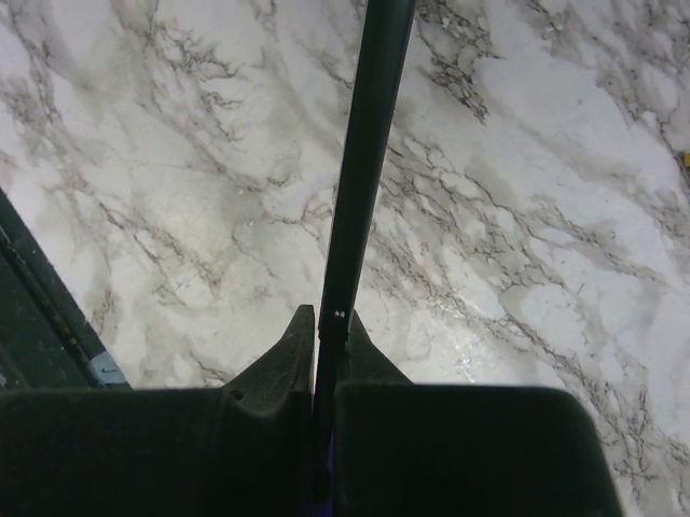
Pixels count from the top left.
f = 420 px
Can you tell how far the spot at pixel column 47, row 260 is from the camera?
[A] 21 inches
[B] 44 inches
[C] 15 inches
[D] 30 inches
[C] 15 inches
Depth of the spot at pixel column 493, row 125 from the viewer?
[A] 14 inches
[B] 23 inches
[A] 14 inches
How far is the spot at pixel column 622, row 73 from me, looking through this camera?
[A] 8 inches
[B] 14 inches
[B] 14 inches
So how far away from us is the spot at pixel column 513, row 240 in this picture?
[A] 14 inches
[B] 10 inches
[A] 14 inches
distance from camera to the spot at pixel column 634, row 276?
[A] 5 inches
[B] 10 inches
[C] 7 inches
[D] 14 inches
[D] 14 inches
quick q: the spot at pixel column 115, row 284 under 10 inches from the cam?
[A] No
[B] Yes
[A] No
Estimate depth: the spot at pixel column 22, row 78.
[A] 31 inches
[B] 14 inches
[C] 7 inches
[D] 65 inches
[B] 14 inches
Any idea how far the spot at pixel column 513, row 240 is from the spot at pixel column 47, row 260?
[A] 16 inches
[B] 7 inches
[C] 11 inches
[A] 16 inches
